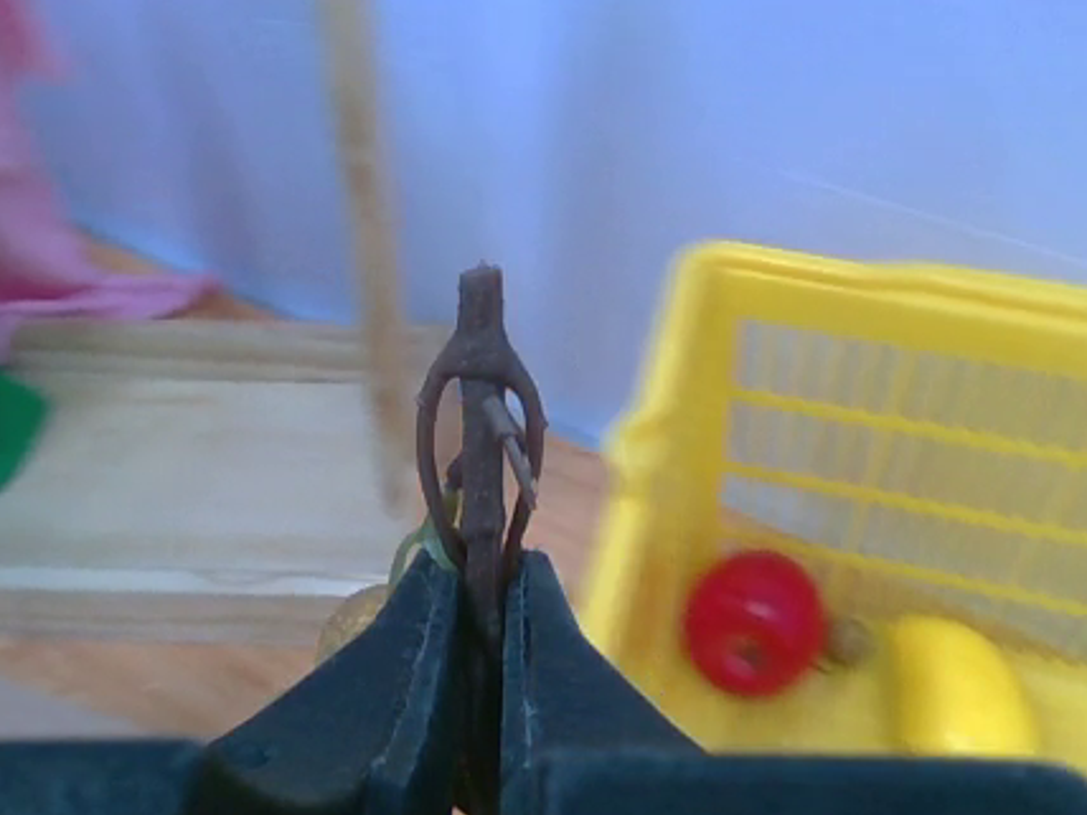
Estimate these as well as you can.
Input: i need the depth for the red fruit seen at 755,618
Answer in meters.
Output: Estimated at 0.515 meters.
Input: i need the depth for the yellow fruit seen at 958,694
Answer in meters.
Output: Estimated at 0.500 meters.
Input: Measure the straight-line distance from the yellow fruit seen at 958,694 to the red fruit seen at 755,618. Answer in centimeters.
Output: ~10.8 centimeters
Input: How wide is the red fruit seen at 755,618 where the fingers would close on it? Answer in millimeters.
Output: It measures about 75 millimeters.
